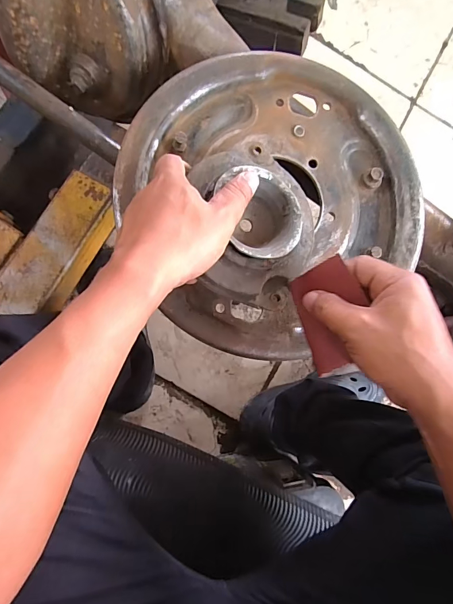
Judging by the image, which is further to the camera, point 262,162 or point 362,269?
point 262,162

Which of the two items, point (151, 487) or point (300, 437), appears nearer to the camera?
point (151, 487)

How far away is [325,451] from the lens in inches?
19.02

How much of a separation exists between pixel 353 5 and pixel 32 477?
102.2 cm

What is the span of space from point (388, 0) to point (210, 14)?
0.69 metres

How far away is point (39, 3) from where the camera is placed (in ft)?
1.10

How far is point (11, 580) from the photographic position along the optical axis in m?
0.17

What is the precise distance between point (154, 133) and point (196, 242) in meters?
0.16

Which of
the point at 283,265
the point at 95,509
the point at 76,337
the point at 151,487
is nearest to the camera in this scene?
the point at 76,337

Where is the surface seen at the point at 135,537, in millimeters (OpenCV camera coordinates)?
(-70, 182, 281)

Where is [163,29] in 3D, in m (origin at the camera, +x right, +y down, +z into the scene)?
(-0.061, -0.267, 0.355)

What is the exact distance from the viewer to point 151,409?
0.65 metres

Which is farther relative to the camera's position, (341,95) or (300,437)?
(300,437)

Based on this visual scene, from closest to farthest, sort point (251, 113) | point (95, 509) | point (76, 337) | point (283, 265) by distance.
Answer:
1. point (76, 337)
2. point (95, 509)
3. point (283, 265)
4. point (251, 113)

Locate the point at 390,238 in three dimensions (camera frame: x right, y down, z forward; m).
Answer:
(0.168, -0.065, 0.370)

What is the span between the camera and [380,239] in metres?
0.37

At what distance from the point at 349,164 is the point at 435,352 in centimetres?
22.5

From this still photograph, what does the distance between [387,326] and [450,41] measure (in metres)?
0.92

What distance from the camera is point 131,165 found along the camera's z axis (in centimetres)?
32.9

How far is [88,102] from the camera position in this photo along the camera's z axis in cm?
43.2

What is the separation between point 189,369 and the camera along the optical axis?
675 millimetres

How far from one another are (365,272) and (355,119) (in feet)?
0.64

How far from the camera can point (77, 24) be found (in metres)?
0.35
